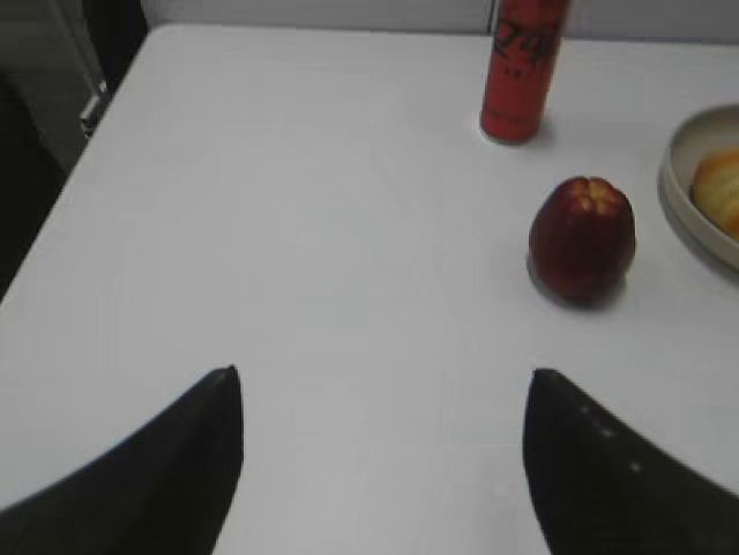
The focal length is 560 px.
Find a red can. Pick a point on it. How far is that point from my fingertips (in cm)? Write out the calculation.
Where the fingertips would meet: at (383, 415), depth ~ 12.0 cm
Red can: at (522, 69), depth ~ 47.8 cm
Forward = object depth - fingertip depth = 47.8 - 12.0 = 35.8 cm
Right of the fingertips ~ 12.3 cm
Down from the fingertips ~ -19.3 cm
Straight-line distance = sqrt(forward**2 + right**2 + down**2) = sqrt(35.8**2 + 12.3**2 + (-19.3)**2) = 42.5 cm
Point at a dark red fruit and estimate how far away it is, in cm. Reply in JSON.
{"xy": [582, 239], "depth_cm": 39.0}
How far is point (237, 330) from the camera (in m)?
0.411
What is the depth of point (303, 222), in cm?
47.7
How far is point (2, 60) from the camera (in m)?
1.753
